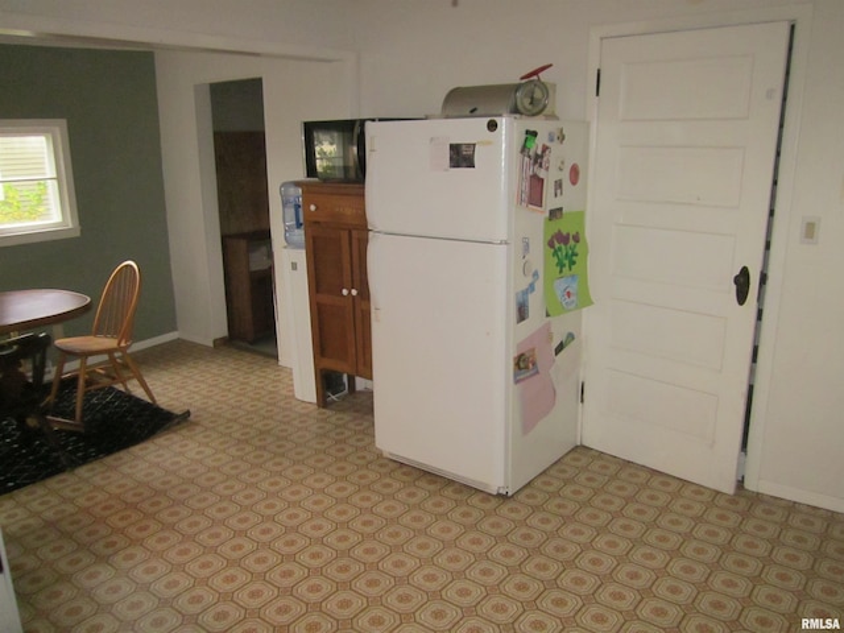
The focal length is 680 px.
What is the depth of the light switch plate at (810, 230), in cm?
279.3
